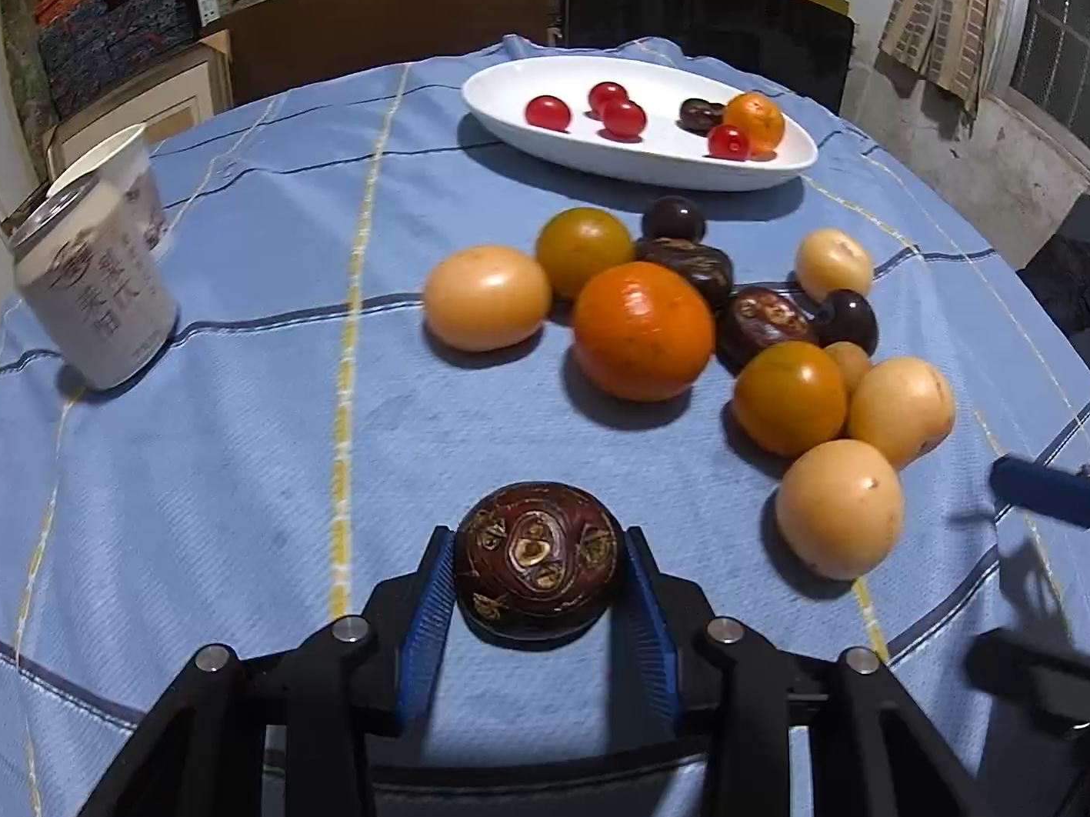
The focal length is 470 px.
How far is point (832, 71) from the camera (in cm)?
100.8
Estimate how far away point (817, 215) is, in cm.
25.2
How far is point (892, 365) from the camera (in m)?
0.118
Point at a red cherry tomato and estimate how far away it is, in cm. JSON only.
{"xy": [545, 110], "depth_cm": 25.7}
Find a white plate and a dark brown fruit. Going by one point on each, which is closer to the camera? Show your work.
White plate: at (668, 155), depth ≈ 20.2 cm
Dark brown fruit: at (536, 551), depth ≈ 10.5 cm
Depths: 10.5 < 20.2
Answer: dark brown fruit
